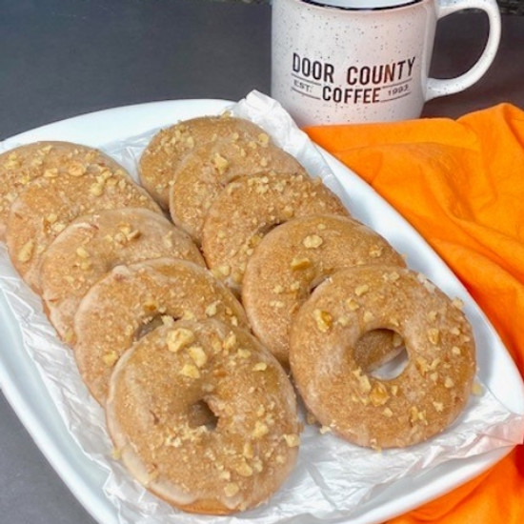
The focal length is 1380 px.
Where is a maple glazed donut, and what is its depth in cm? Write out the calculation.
Pixel: (230, 431)
Edges: (136, 343), (273, 492)
Span in the image = sqrt((273 - 136)^2 + (492 - 343)^2) = 202 px
Actual span: about 8.3 cm
Distance = focal length * actual span / span in the image = 1380 * 8.3 / 202 = 56.7 cm
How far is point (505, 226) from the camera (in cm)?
73.1
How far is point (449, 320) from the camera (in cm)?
61.1
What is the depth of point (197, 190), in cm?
67.5
